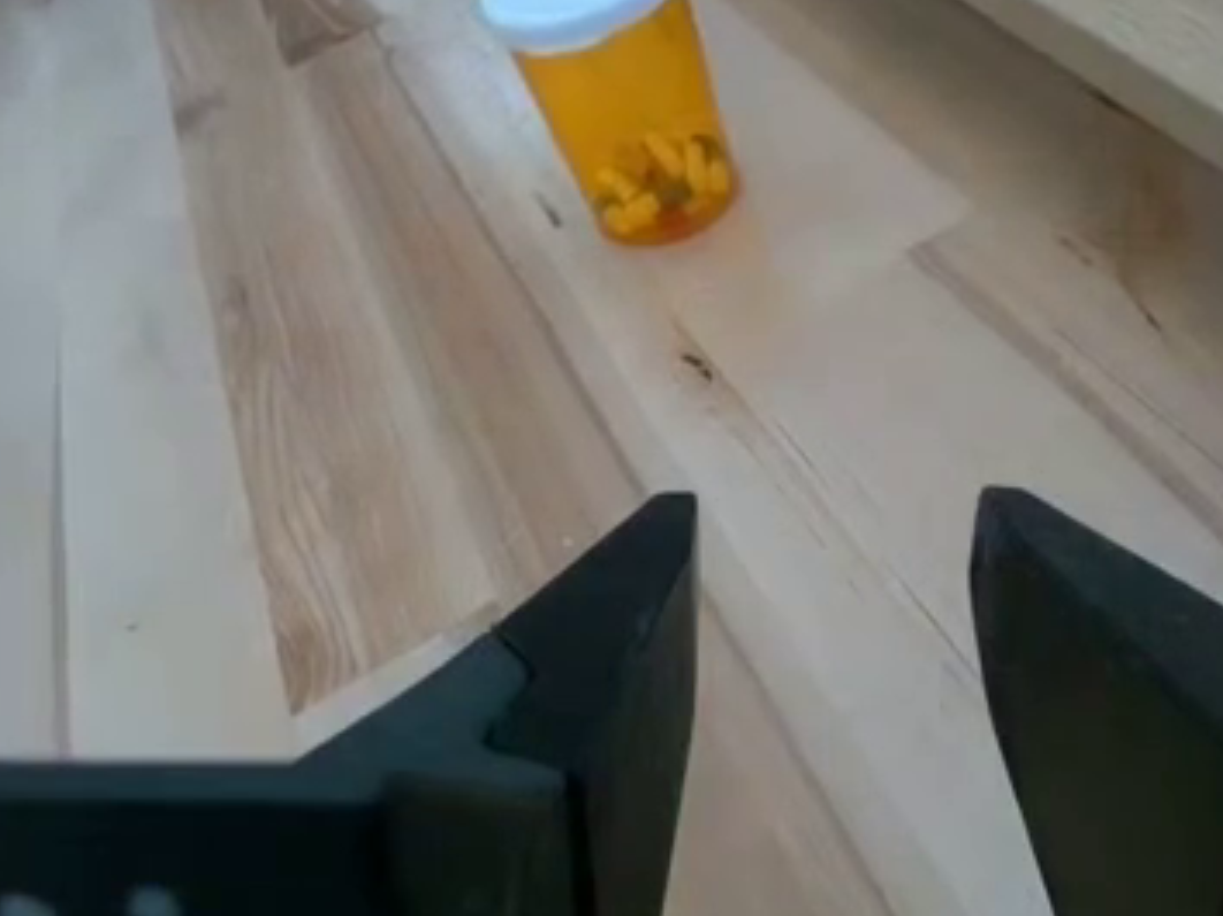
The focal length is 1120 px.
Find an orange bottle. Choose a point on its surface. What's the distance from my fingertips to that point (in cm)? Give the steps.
Where the fingertips would meet: at (844, 539), depth ≈ 10.9 cm
Orange bottle: at (609, 77), depth ≈ 24.5 cm
Ahead = object depth − fingertip depth = 24.5 − 10.9 = 13.6 cm
Right of the fingertips ≈ -3.8 cm
Down from the fingertips ≈ -7.8 cm
Straight-line distance = √(ahead² + right² + down²) = √(13.6² + (-3.8)² + (-7.8)²) = 16.1 cm
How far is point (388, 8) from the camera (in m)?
0.416
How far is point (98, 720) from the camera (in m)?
0.225
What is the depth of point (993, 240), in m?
0.252
